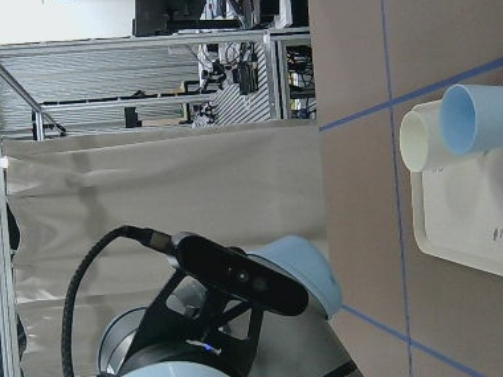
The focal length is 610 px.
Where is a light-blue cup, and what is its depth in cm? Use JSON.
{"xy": [481, 118], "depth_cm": 62.1}
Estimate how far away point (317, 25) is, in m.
1.37
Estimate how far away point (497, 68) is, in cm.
72.0
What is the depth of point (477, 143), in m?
0.63
